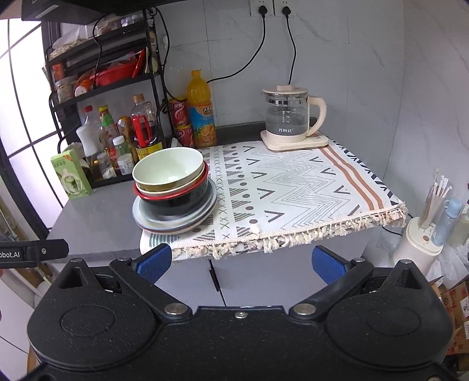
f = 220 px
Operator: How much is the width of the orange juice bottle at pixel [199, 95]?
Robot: about 7.6 cm
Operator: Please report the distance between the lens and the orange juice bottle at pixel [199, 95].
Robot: about 64.9 cm
